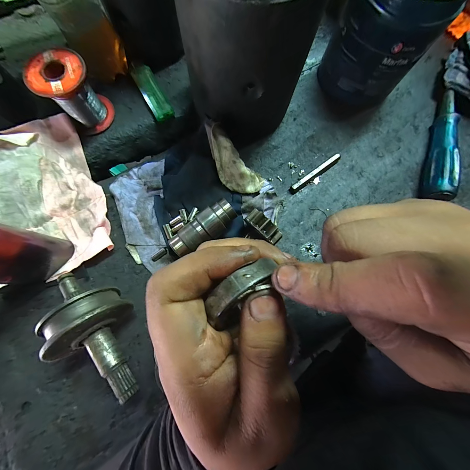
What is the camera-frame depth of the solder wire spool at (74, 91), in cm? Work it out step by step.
Opposite edges: (28, 61), (113, 121)
Physical span parallel to the image plane ≈ 10.7 cm
Span in pixels = √((113 − 28)² + (121 − 61)²) = 104 px
Focal length ≈ 210 px
Distance from the camera = focal length × physical span / span in pixels = 210 × 10.7 / 104 = 21.6 cm
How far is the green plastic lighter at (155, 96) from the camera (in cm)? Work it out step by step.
Opposite edges: (136, 64), (167, 119)
Physical span parallel to the image plane ≈ 7.3 cm
Span in pixels = √((167 − 136)² + (119 − 64)²) = 63 px
Distance from the camera = focal length × physical span / span in pixels = 210 × 7.3 / 63 = 24.3 cm
